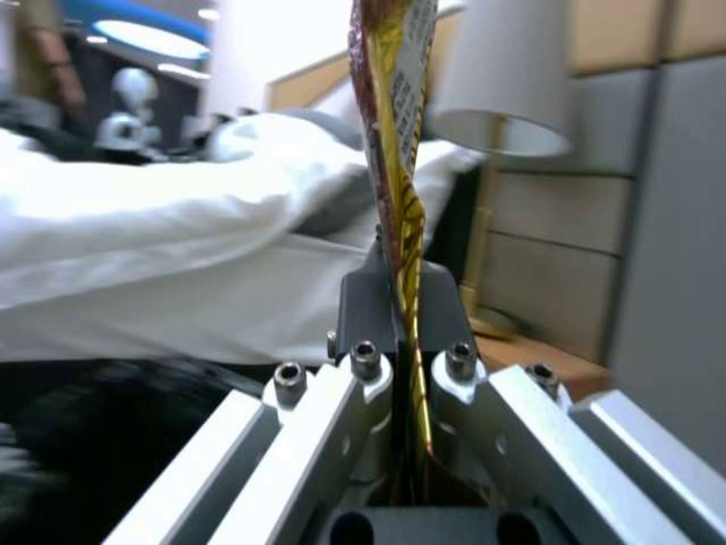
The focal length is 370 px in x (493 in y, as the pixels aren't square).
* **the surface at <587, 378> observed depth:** 70 cm
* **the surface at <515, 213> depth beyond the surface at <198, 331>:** 31 cm
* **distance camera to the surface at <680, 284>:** 68 cm
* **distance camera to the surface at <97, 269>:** 52 cm
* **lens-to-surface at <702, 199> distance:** 66 cm
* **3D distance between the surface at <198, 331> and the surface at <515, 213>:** 78 cm
